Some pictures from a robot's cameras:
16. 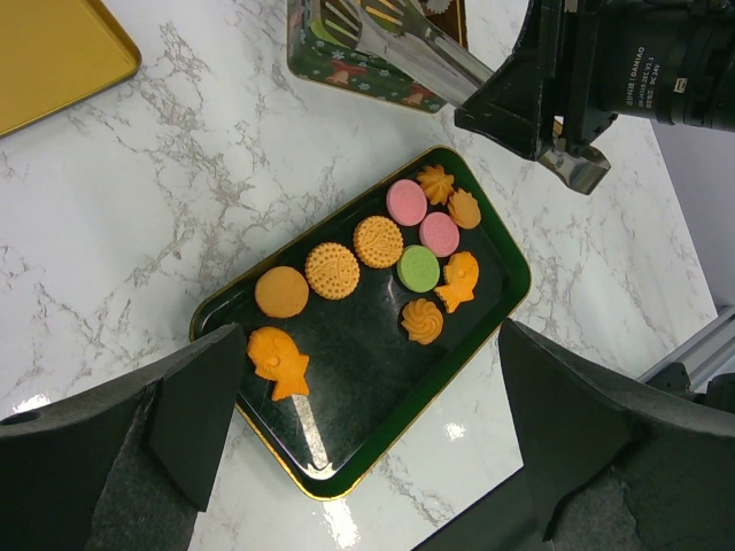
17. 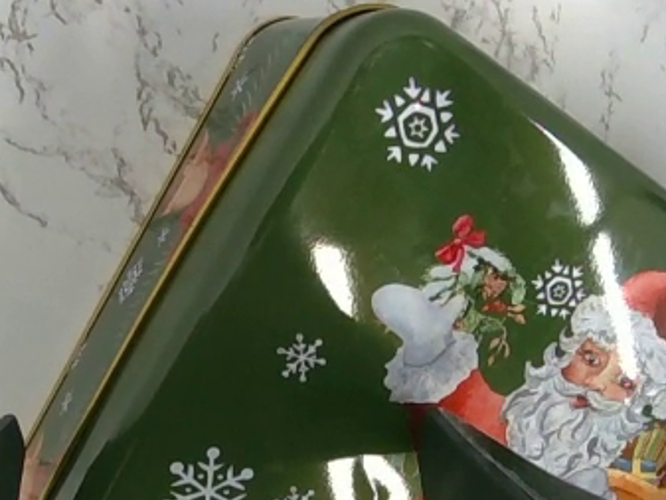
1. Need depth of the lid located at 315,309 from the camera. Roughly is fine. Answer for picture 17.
About 14 cm.
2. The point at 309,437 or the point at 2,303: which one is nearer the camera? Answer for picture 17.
Closer: the point at 309,437
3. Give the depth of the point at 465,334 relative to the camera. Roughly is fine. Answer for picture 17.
Roughly 15 cm from the viewpoint.
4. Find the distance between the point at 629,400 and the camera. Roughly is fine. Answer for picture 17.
Close to 17 cm.
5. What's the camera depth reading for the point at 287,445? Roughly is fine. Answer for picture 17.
Estimated at 14 cm.
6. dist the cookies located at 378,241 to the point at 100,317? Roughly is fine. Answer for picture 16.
The distance is about 22 cm.
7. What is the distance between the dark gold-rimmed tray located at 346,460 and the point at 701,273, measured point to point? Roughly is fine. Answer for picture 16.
Looks like 64 cm.
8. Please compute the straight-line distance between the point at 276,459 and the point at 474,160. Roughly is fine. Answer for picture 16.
36 cm or so.
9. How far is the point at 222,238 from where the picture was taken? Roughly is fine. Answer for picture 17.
Around 14 cm.
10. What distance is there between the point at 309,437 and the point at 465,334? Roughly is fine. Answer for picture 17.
Just about 4 cm.
